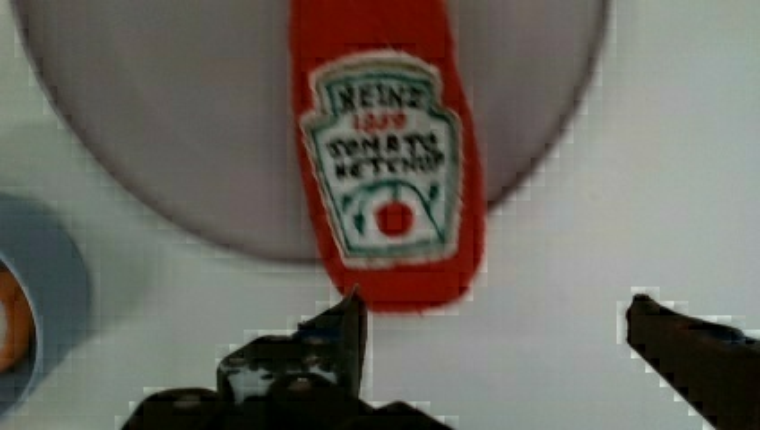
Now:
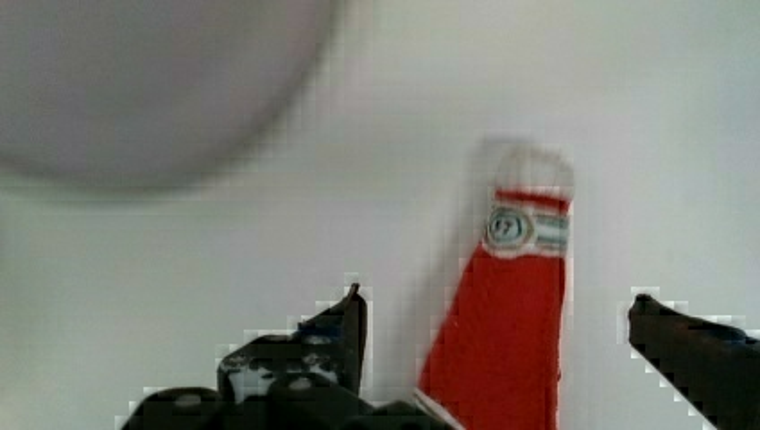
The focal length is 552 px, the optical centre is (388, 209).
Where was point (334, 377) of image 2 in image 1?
on the gripper
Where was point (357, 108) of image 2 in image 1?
out of view
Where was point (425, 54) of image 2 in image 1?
out of view
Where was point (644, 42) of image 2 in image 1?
out of view
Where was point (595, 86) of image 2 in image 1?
out of view
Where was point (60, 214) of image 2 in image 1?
out of view
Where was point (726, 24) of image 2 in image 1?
out of view
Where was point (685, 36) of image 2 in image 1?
out of view
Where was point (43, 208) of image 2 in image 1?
out of view
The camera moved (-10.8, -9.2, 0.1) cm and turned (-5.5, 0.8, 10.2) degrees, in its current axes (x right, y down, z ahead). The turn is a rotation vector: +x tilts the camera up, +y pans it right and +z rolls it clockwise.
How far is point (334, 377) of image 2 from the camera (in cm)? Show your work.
In image 1: it moves with the camera, so can't triangulate
Depth: about 10.8 cm
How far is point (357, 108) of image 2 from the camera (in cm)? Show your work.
In image 1: out of view, so can't triangulate
Depth: about 24.8 cm
